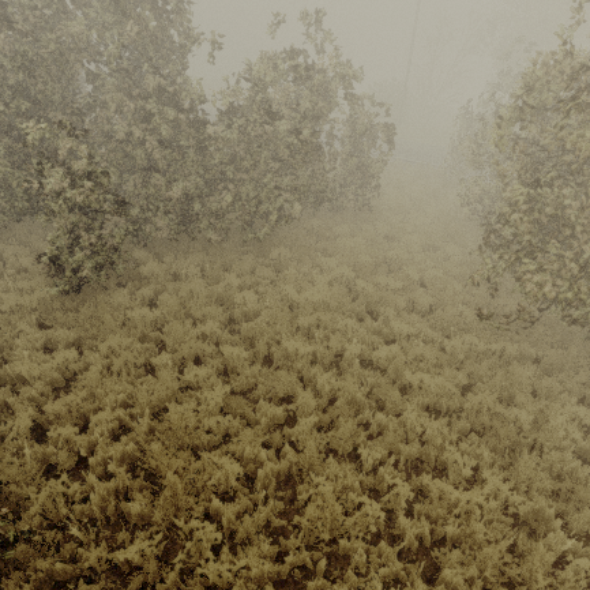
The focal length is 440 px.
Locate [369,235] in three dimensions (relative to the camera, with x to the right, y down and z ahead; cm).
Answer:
(239, -182, 1358)

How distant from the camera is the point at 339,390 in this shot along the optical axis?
25.3 feet

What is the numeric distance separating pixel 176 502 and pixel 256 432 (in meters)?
1.36

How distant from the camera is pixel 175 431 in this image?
250 inches

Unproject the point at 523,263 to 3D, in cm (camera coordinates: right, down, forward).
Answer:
(437, -59, 792)

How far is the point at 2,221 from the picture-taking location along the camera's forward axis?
1167cm

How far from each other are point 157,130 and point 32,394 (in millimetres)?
7074

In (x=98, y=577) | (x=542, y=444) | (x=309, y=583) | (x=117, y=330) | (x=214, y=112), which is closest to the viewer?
(x=309, y=583)

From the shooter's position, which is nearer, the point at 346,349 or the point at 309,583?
the point at 309,583

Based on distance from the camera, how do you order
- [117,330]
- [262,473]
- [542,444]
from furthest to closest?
[117,330]
[542,444]
[262,473]

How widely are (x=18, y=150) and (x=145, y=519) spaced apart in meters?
9.42

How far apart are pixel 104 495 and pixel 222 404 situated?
75.8 inches

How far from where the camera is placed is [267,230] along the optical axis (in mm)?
12406

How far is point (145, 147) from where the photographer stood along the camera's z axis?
11.5 meters

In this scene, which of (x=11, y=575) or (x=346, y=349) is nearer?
(x=11, y=575)

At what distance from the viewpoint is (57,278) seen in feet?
32.2

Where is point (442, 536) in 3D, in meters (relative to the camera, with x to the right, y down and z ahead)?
(1.84, 3.02, 5.01)

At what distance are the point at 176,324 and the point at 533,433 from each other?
21.3 feet

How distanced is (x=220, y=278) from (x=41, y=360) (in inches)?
163

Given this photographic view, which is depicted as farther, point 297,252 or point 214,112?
point 214,112

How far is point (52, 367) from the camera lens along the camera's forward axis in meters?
7.84

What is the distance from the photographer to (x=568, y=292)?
702 centimetres

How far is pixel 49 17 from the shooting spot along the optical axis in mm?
11457
